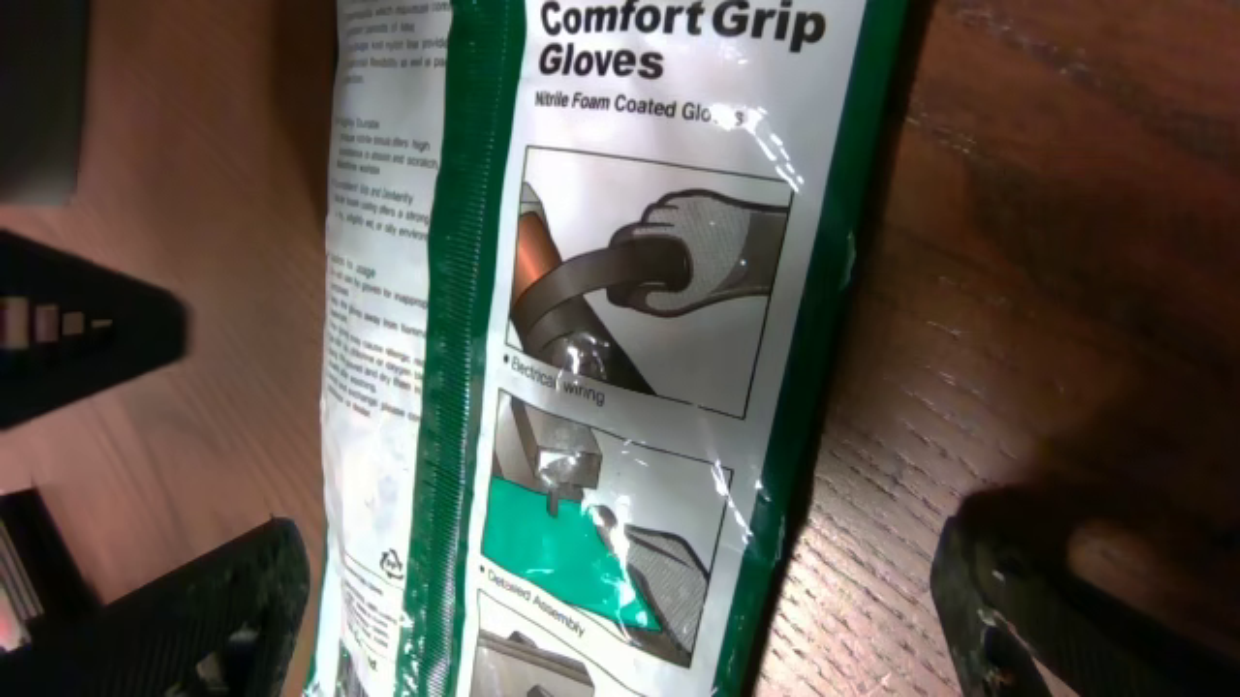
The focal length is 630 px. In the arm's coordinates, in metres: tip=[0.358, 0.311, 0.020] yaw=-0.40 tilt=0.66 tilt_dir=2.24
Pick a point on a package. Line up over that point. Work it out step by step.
Package: pixel (659, 291)
Going straight down, the gripper lands at: (682, 528)
Gap right in the image ≈ -0.004 m
Gap up in the image ≈ 0.043 m
Image right, in the arm's axes = (cos(yaw), sin(yaw)) = (cos(-0.40), sin(-0.40)) = (0.921, -0.389)
Image up, in the arm's axes = (-sin(yaw), cos(yaw)) = (0.389, 0.921)
Move = gap right × image right + gap up × image up = -0.004 × (0.921, -0.389) + 0.043 × (0.389, 0.921) = (0.013, 0.041) m
New position = tip + move = (0.358, 0.311) + (0.013, 0.041) = (0.371, 0.352) m
Distance to move = √(0.013² + 0.041²) = 0.043 m
Lined up before moving (within 0.02 m)? 0.043 ≥ 0.02, so no
